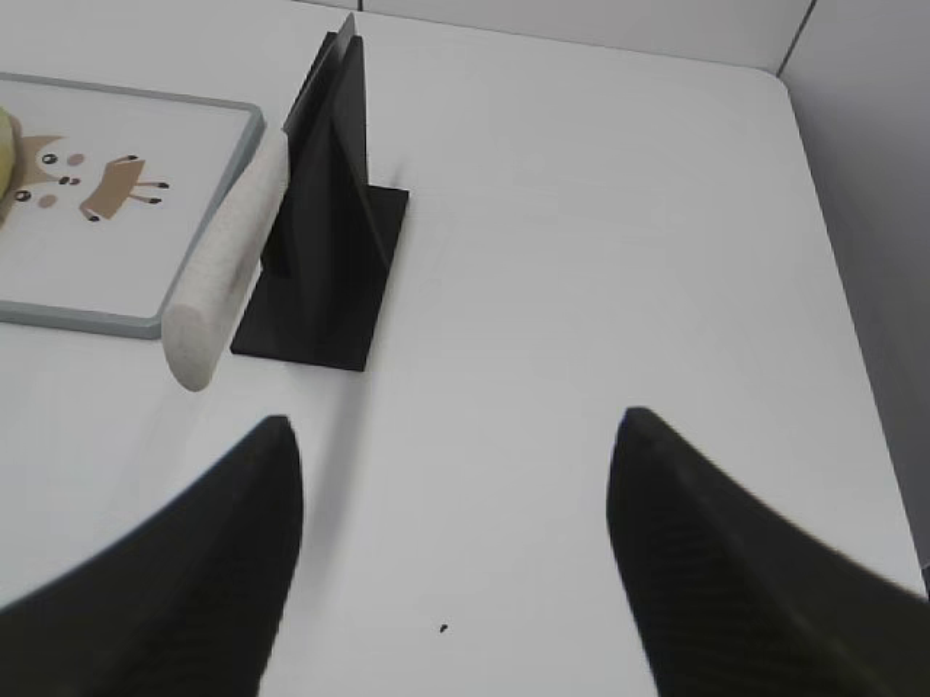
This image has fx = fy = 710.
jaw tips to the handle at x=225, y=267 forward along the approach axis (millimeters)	147
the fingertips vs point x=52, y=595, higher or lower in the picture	higher
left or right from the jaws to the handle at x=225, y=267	left
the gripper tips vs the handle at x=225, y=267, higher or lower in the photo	lower
